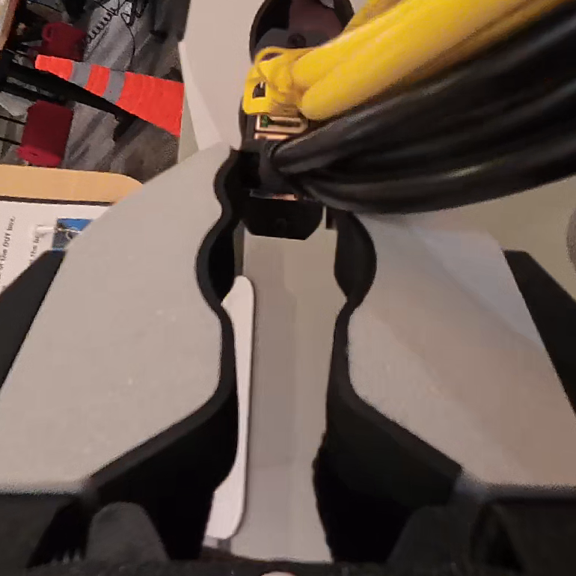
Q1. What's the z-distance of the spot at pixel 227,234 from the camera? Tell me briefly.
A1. The depth of the spot at pixel 227,234 is 10.1 centimetres.

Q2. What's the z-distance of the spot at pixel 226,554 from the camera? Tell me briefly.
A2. The depth of the spot at pixel 226,554 is 54.2 centimetres.

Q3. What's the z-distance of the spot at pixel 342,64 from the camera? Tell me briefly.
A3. The depth of the spot at pixel 342,64 is 8.3 centimetres.

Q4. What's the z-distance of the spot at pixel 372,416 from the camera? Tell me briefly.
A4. The depth of the spot at pixel 372,416 is 7.2 centimetres.

